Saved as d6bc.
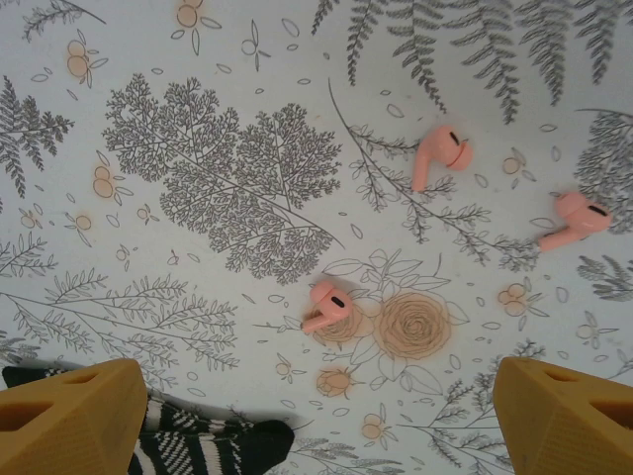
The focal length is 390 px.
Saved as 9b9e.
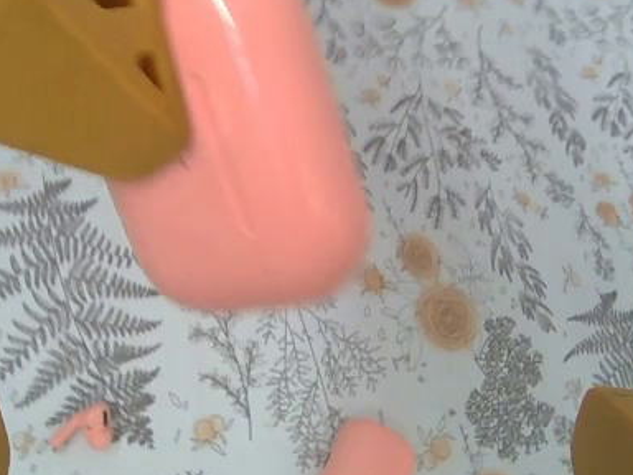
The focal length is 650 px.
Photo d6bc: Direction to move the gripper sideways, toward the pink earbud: right.
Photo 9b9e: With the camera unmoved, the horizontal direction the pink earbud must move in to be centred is right.
